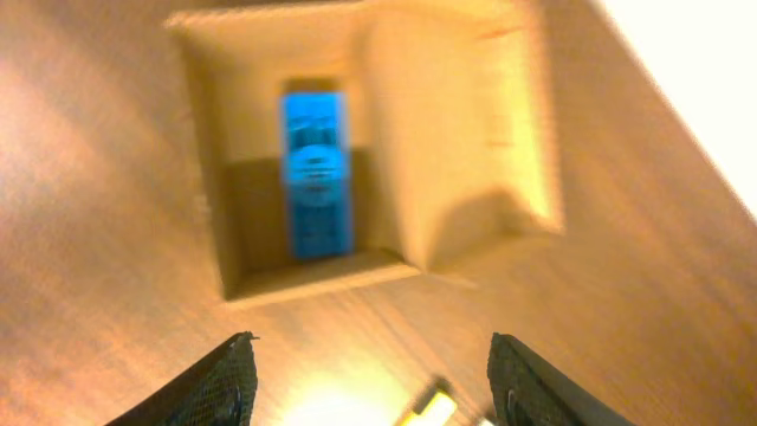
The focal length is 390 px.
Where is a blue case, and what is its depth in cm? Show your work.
Pixel: (316, 178)
Edges: (313, 92), (319, 259)
Apparent size = √((319 − 313)² + (259 − 92)²) = 167 px
Physical size ≈ 15.5 cm
Depth = focal length × physical size ÷ apparent size = 390 × 15.5 ÷ 167 = 36.2 cm
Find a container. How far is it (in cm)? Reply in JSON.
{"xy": [460, 141], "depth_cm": 33.6}
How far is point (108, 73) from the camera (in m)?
0.337
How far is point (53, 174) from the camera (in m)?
0.332
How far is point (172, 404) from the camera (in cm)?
6.1
